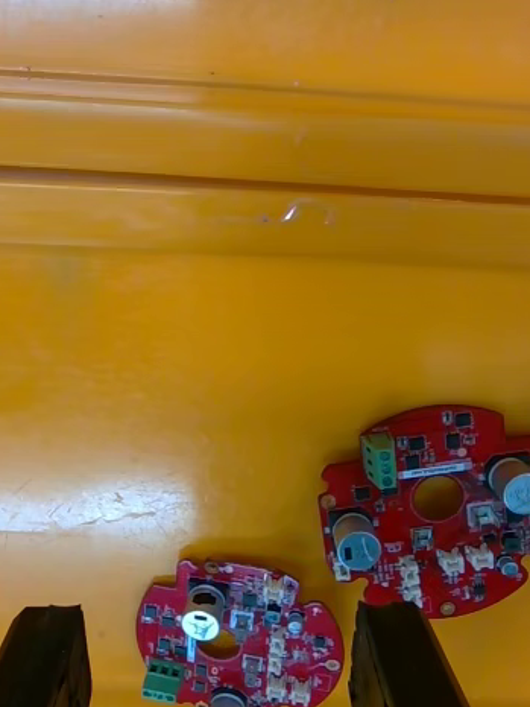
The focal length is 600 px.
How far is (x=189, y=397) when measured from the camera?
0.220 meters

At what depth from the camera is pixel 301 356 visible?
216 millimetres

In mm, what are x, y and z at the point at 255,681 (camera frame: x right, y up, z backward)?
(-4, -144, -263)

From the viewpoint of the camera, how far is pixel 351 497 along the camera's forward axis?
23.3 cm

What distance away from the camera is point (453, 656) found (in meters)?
0.280

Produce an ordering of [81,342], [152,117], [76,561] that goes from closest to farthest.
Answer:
[152,117] → [81,342] → [76,561]

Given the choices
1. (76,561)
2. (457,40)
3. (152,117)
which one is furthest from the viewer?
(76,561)

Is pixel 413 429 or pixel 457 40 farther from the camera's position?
pixel 413 429

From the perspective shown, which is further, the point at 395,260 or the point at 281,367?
the point at 281,367

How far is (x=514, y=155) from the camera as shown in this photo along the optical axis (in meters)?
0.130

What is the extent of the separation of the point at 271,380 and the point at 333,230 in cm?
9.4

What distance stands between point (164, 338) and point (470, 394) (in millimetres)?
114

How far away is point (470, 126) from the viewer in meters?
0.128

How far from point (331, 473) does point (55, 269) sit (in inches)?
4.97

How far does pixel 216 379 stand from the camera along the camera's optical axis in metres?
0.218

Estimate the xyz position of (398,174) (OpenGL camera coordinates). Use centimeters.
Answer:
(2.9, 3.9, -13.1)

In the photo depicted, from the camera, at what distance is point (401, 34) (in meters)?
0.177

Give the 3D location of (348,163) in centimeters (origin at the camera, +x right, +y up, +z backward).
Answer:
(1.8, 4.1, -12.9)

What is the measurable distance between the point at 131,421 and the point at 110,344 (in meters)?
0.032

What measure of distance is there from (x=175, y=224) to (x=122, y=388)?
0.330 ft

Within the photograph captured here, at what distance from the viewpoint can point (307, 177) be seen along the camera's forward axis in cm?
13.0

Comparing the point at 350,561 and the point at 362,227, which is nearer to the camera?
the point at 362,227

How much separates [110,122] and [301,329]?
108mm
